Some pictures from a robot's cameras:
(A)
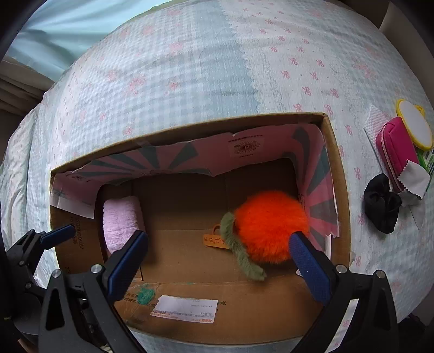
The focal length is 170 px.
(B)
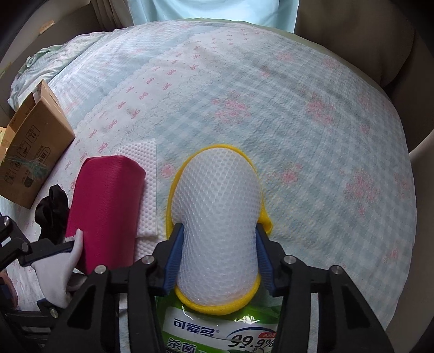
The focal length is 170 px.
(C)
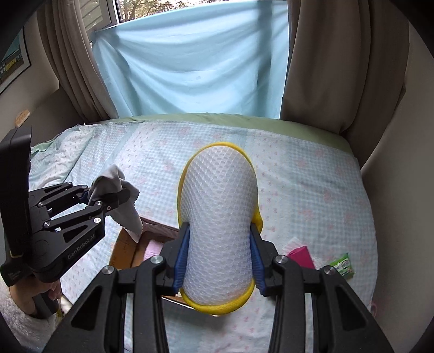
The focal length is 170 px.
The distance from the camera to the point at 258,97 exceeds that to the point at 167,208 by 34.2 cm.
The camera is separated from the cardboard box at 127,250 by 41.4 cm.
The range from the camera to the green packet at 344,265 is 33.7 cm.
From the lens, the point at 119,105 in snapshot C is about 105.9 cm away.
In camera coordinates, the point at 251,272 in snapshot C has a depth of 8.7 cm.
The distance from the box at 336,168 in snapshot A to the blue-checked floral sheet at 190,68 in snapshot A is 25.4 cm.
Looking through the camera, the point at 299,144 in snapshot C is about 62.3 cm away.
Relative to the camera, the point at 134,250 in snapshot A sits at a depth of 8.7 cm.
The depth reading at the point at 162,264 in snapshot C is 7.4 cm.
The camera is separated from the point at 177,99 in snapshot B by 18.6 cm.
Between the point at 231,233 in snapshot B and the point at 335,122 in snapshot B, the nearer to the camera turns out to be the point at 231,233 in snapshot B.
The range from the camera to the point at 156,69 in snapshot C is 81.2 cm.
